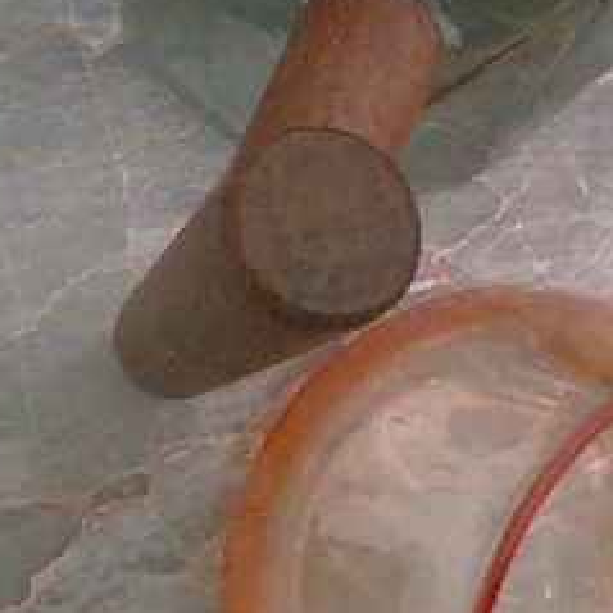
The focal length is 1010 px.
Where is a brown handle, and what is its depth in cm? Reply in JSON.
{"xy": [298, 247], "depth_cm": 8.8}
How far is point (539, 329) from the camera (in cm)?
19.4
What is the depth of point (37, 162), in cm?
17.3
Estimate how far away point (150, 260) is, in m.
0.18
